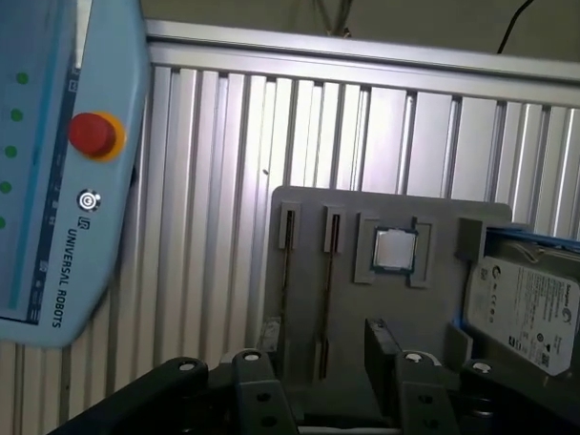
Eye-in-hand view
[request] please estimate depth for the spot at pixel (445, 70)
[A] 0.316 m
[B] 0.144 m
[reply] A
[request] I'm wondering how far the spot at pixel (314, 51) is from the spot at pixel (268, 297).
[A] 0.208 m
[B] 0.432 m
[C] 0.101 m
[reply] A
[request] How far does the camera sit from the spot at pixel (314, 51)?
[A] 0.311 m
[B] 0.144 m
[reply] A
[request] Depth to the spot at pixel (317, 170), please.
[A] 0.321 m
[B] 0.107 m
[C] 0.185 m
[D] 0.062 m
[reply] A
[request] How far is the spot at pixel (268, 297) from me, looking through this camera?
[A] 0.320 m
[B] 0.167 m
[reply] A
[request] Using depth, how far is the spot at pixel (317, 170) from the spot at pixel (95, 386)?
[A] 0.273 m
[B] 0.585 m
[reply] A
